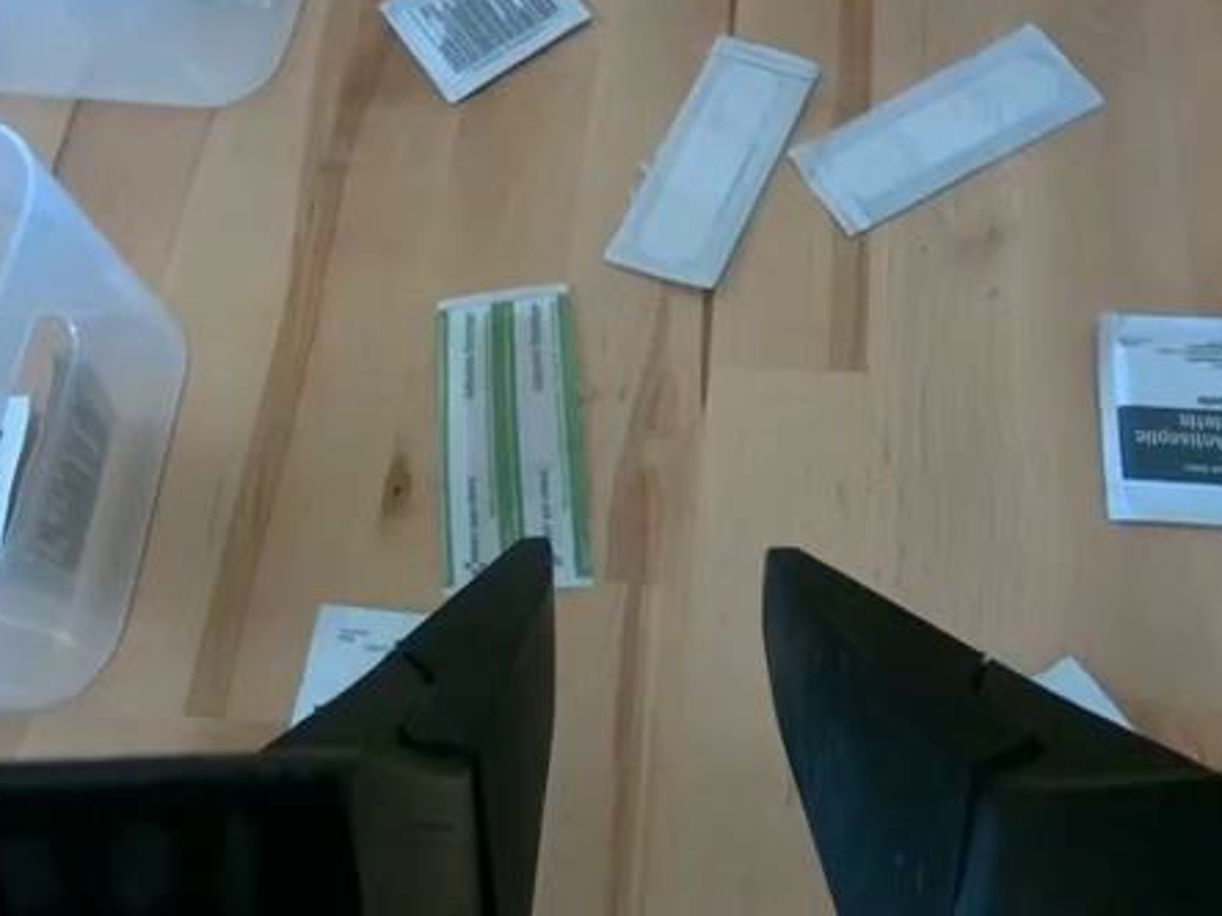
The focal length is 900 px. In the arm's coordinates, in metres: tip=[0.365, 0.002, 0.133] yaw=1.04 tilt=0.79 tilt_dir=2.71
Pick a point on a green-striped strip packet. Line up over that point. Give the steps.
Green-striped strip packet: at (514, 434)
Spot straight below the gripper: (683, 715)
Offset right in the image: about -0.044 m
Offset up in the image: about 0.076 m
Image right, in the arm's axes = (cos(yaw), sin(yaw)) = (cos(1.04), sin(1.04)) = (0.506, 0.862)
Image up, in the arm's axes = (-sin(yaw), cos(yaw)) = (-0.862, 0.506)
Move = offset right * image right + offset up * image up = -0.044 * (0.506, 0.862) + 0.076 * (-0.862, 0.506) = (-0.088, 0.001) m
Goal = tip + move = (0.365, 0.002) + (-0.088, 0.001) = (0.277, 0.003) m
Distance to move = sqrt((-0.088)^2 + 0.001^2) = 0.088 m
Already lined up (within 0.02 m)? 0.088 >= 0.02, so no
